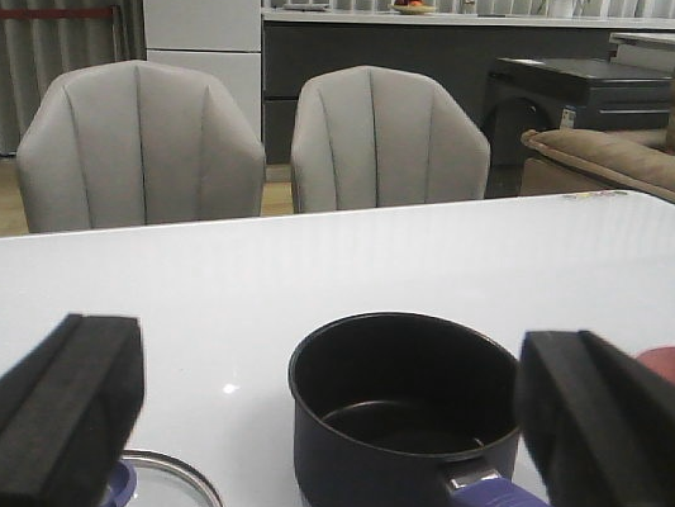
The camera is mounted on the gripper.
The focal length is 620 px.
3D dist point (360,340) to point (319,458) (mm): 127
point (100,171) vs point (423,487) nearer camera: point (423,487)
point (360,340) observed depth (mm): 515
camera depth of point (319,458) (mm): 407
